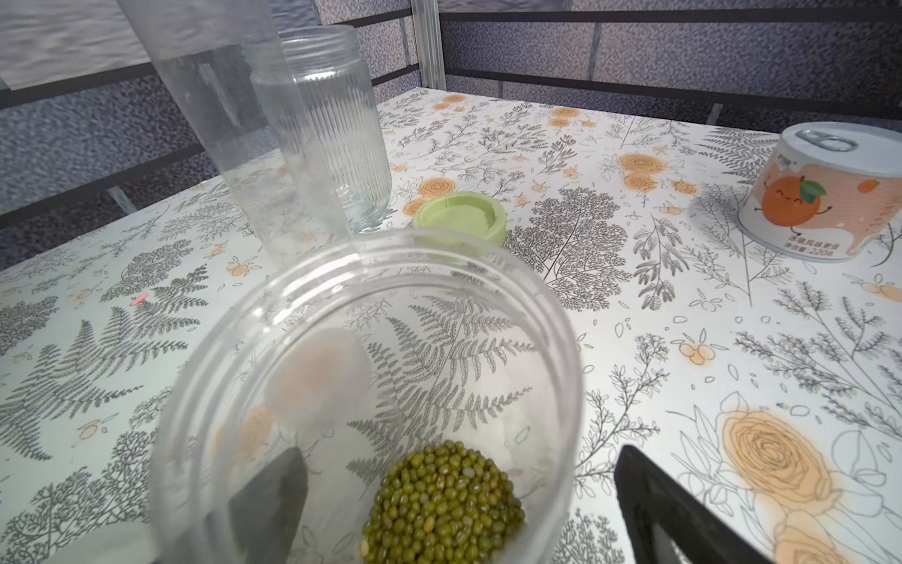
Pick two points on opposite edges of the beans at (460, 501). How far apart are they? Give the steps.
Physical size ≈ 6.0 cm
Edge pixels: (374, 501), (520, 501)
Size in the image = 520 - 374 = 146 px
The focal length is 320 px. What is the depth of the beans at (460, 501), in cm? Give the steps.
Depth = focal length × physical size / size in the image = 320 × 6.0 / 146 = 13.2 cm
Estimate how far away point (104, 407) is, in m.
0.183
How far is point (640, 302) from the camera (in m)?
0.209
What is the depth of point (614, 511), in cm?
13.2
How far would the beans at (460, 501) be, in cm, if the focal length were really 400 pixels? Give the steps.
Depth = focal length × physical size / size in the image = 400 × 6.0 / 146 = 16.4 cm
